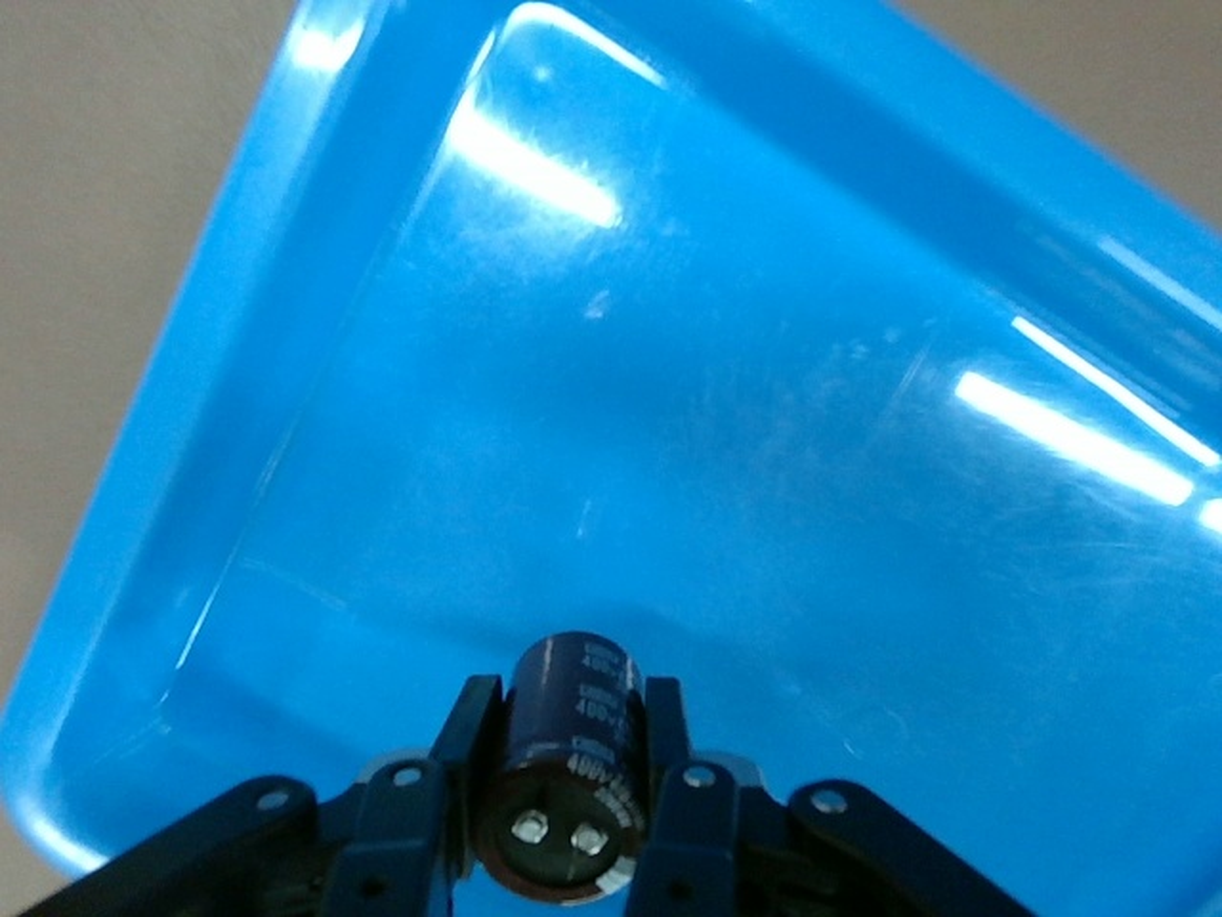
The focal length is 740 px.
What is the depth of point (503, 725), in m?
0.14
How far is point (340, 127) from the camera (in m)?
0.14
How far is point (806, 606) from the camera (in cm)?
19.0
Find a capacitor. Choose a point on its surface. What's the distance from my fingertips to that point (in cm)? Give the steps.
Where the fingertips would meet: at (570, 746), depth ≈ 16.4 cm
Capacitor: at (562, 812), depth ≈ 12.2 cm
Ahead = object depth - fingertip depth = 12.2 - 16.4 = -4.2 cm
Right of the fingertips ≈ 0.1 cm
Down from the fingertips ≈ -0.5 cm
Total distance = √(ahead² + right² + down²) = √((-4.2)² + 0.1² + (-0.5)²) = 4.2 cm
